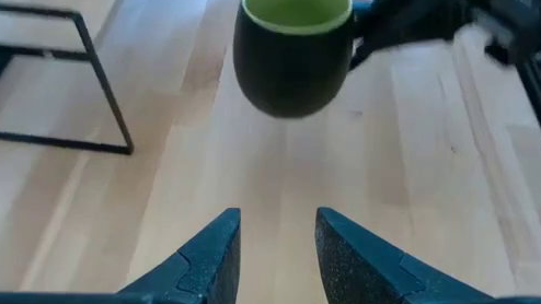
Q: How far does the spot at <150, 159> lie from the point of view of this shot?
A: 401 mm
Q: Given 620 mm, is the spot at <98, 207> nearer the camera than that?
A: yes
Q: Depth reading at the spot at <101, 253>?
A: 335 mm
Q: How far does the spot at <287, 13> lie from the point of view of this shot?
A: 317 mm
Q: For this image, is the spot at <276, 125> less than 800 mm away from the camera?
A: yes
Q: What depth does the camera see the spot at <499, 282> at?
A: 364 mm
